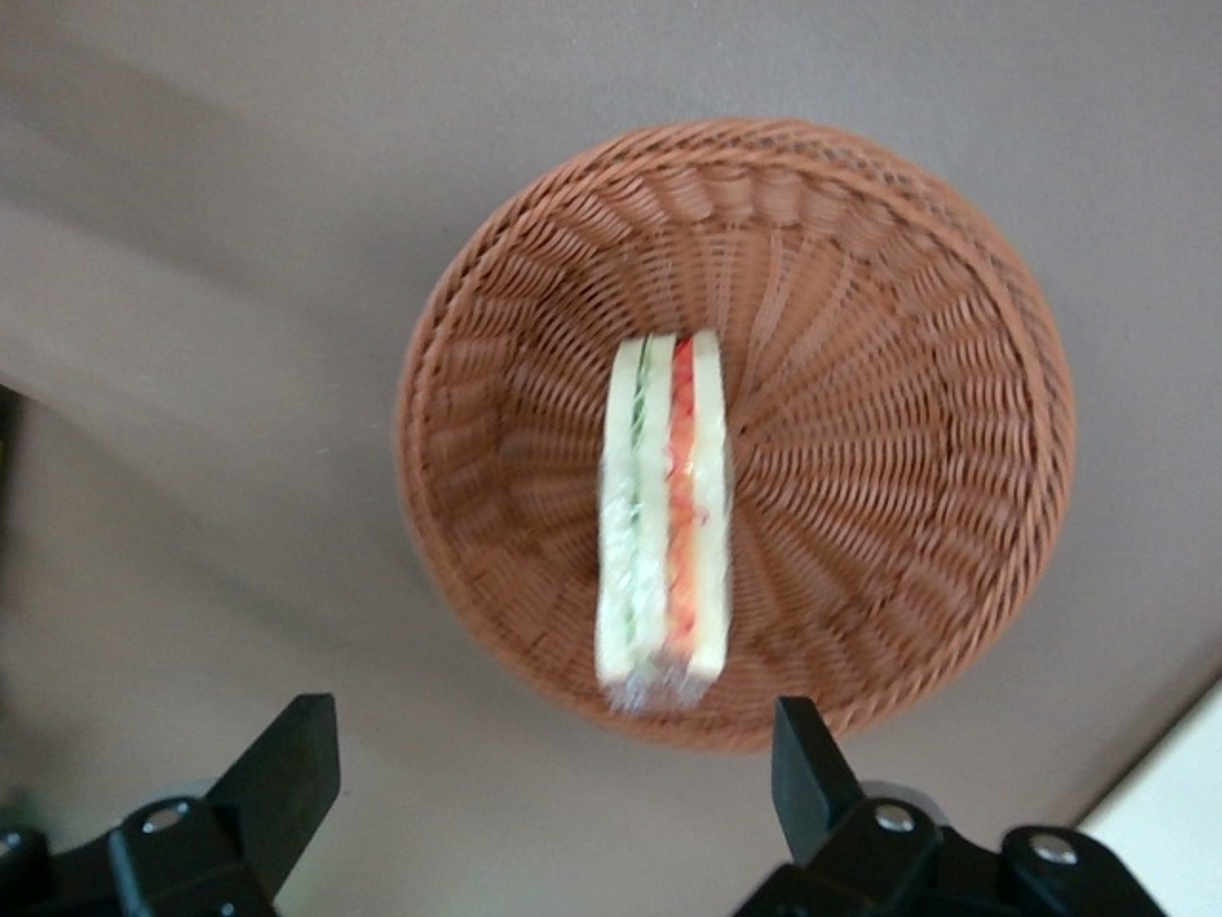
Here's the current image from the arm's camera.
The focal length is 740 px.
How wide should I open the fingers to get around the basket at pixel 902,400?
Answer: 28.7 cm
